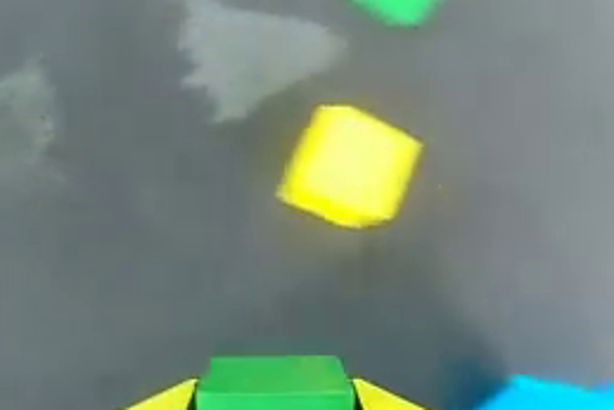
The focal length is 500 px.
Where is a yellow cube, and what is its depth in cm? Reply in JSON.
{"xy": [349, 174], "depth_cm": 16.0}
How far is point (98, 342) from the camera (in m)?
0.166
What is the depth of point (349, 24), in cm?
19.8
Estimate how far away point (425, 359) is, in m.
0.184
